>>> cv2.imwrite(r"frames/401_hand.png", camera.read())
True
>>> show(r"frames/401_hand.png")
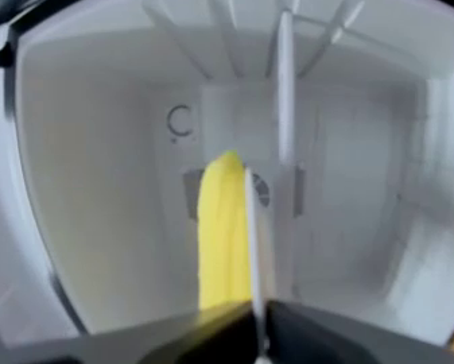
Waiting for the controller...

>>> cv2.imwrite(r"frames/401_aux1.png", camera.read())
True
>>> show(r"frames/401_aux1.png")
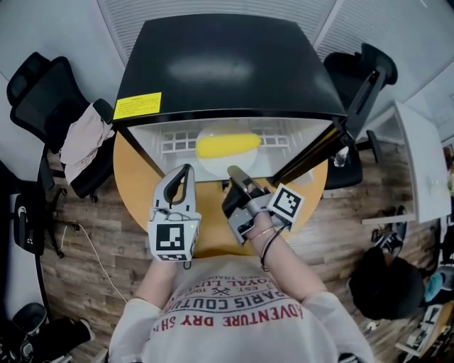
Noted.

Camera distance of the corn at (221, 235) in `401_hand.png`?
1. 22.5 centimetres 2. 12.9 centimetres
2.

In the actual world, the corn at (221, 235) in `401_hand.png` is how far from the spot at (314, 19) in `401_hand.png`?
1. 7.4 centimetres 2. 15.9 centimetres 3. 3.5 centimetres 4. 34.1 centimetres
2.

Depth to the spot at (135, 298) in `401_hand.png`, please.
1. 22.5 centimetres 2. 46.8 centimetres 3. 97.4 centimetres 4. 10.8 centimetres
1.

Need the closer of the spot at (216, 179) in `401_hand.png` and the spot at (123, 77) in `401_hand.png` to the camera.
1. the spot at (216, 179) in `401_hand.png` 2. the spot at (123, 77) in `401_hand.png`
1.

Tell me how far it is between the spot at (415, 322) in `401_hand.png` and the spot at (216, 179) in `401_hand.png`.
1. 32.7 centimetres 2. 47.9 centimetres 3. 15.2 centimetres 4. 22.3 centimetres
1.

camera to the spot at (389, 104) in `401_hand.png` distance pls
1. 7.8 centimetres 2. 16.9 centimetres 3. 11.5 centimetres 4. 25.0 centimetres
4.

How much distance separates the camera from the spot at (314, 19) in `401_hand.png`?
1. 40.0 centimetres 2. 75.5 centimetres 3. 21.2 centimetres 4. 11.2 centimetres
4.

